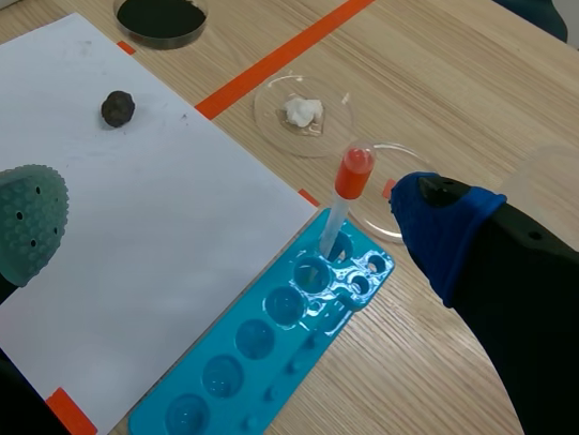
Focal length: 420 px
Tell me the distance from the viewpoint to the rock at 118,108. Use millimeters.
327 mm
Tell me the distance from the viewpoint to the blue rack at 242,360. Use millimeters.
249 mm
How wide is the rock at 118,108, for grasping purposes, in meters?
0.025 m
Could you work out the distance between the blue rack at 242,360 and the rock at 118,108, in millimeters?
208 mm
